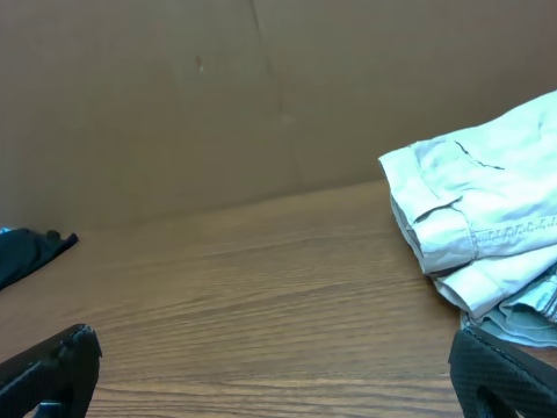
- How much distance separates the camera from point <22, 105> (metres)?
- Approximately 0.632m.
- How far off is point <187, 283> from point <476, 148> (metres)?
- 0.377m
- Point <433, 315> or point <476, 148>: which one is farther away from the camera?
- Point <476, 148>, by depth.
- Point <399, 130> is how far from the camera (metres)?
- Somewhere near 0.577m.
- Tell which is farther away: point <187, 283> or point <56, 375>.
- That would be point <187, 283>.
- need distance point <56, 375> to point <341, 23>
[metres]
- Straight line: 0.538m.
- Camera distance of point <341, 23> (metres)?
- 0.512m, roughly.
